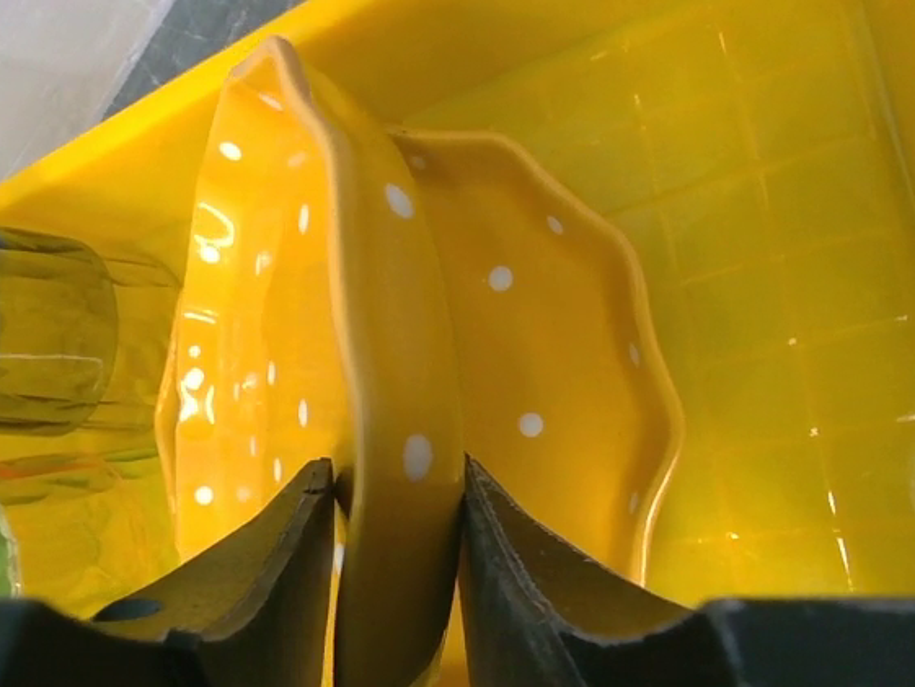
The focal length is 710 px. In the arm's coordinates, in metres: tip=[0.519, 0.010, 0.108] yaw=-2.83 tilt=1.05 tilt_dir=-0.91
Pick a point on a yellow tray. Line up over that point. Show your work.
Yellow tray: at (827, 150)
Where the gripper would land: (526, 464)
Offset right in the picture ≈ 0.084 m
Offset up in the picture ≈ 0.087 m
Picture right, in the arm's axes = (cos(yaw), sin(yaw)) = (cos(-2.83), sin(-2.83)) = (-0.952, -0.307)
Picture up, in the arm's axes = (-sin(yaw), cos(yaw)) = (0.307, -0.952)
Move = offset right * picture right + offset up * picture up = 0.084 * (-0.952, -0.307) + 0.087 * (0.307, -0.952) = (-0.053, -0.109) m
New position = tip + move = (0.519, 0.010) + (-0.053, -0.109) = (0.466, -0.099) m
Length of the move = sqrt((-0.053)^2 + (-0.109)^2) = 0.121 m
Lined up already (within 0.02 m)? 0.121 >= 0.02, so no
